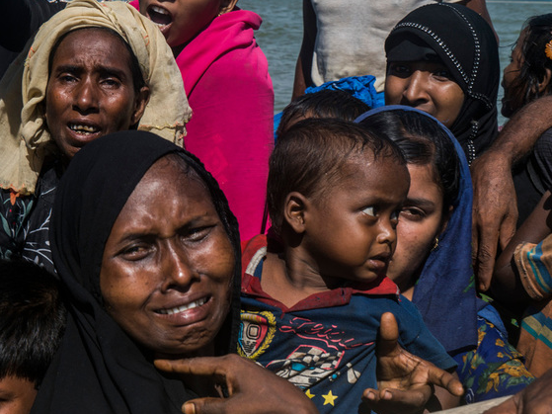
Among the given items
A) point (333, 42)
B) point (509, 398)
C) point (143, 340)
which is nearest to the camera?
point (509, 398)

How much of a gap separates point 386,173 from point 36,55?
139cm

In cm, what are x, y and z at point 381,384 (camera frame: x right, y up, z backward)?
(33, -55, -226)

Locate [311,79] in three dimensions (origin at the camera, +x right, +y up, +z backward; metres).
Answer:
(0.26, 0.92, -5.34)

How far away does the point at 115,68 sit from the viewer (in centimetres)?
268

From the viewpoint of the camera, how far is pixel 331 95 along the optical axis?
3397mm

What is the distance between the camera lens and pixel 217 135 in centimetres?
343

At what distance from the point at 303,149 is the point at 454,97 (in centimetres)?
142

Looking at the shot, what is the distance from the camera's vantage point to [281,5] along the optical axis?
36489 mm

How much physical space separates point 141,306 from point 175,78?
4.51 ft

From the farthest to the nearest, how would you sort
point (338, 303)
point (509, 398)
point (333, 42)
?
point (333, 42)
point (338, 303)
point (509, 398)

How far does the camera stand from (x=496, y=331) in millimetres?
2718

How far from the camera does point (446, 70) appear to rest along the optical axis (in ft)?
11.9

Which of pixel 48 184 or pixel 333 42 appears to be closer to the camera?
pixel 48 184

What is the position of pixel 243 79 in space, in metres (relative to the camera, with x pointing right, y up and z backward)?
(-0.16, 0.61, -3.49)

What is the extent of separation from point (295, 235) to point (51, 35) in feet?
3.91

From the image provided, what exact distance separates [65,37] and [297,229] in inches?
45.5

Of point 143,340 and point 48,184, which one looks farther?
point 48,184

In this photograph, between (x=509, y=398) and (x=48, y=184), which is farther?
(x=48, y=184)

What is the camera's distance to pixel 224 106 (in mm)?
3460

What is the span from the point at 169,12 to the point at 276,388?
231 centimetres

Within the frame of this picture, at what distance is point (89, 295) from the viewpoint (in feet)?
6.22

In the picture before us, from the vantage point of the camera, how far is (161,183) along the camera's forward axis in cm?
191
